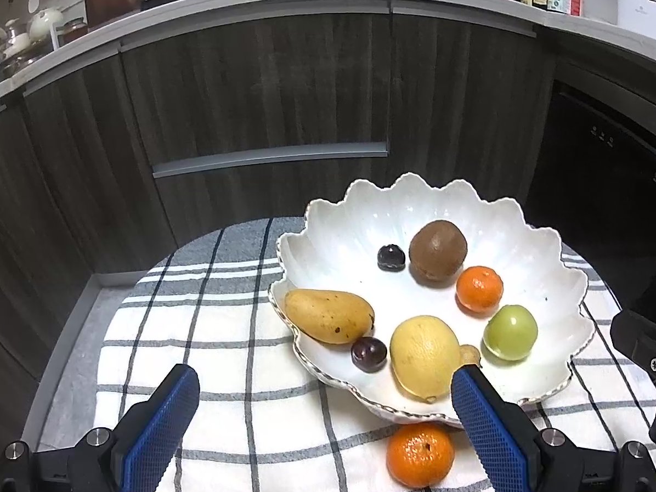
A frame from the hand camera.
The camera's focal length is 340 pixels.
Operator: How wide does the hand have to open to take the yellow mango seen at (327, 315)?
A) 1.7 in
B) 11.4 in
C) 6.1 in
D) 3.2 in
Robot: A) 1.7 in
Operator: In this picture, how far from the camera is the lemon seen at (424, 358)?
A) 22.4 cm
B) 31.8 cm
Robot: A) 22.4 cm
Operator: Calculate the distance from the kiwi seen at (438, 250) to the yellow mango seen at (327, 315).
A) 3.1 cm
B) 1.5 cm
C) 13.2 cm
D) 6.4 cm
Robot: C) 13.2 cm
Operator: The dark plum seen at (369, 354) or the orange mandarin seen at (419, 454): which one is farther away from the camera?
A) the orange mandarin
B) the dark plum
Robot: B) the dark plum
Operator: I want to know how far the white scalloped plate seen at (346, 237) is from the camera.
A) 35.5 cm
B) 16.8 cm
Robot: A) 35.5 cm
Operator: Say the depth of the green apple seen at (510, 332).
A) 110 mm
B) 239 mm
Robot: B) 239 mm
